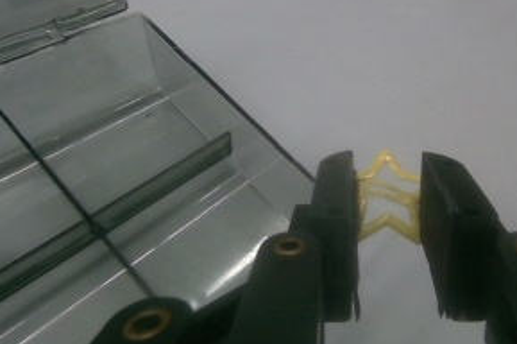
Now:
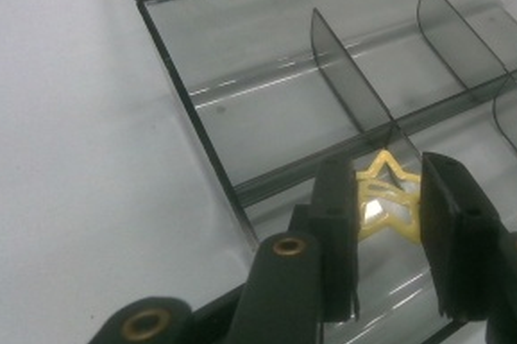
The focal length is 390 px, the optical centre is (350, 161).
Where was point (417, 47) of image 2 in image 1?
[35, 177]
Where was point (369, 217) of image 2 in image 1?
moved
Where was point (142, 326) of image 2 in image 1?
on the gripper
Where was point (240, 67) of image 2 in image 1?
out of view
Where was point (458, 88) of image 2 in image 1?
[84, 219]
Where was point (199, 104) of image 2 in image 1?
out of view
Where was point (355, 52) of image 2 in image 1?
out of view
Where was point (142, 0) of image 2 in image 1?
out of view
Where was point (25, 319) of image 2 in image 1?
out of view
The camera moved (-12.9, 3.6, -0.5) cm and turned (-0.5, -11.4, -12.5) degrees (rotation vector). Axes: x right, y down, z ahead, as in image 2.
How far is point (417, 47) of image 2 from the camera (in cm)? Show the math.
Match in image 1: (35, 177)
Lens distortion: small
Corrected for the turn = (35, 177) rotated by (0.5, 11.4, 12.5) degrees = (150, 119)
Disparity in x = 150 - 417 = -267 px
Pixels from centre = 150 - 350 = -200 px
Depth = (focal length · move right - pixels from centre · move ahead) / disparity = (390 · (-12.9) - (-200) · (-0.5)) / (-267) = (-5031 - 100) / (-267) = -5131 / (-267) = 19.2 cm
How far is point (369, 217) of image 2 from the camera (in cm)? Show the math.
Match in image 1: it moved, so can't triangulate
Depth by eye ≈ 9.3 cm
